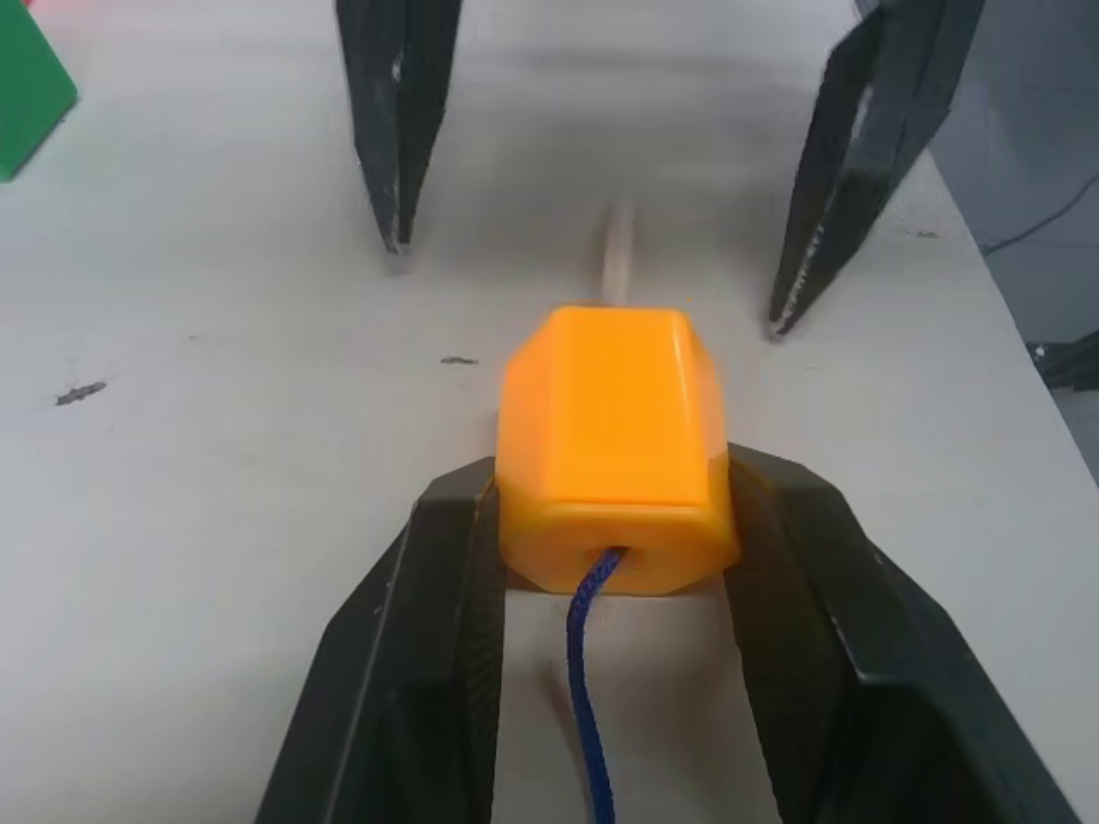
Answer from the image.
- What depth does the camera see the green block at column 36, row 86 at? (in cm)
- About 14.0 cm.
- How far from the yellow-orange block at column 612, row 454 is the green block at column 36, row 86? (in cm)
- About 15.1 cm.
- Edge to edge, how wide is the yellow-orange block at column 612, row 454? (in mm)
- About 30 mm.
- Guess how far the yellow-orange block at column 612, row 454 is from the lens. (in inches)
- About 3.1 in.
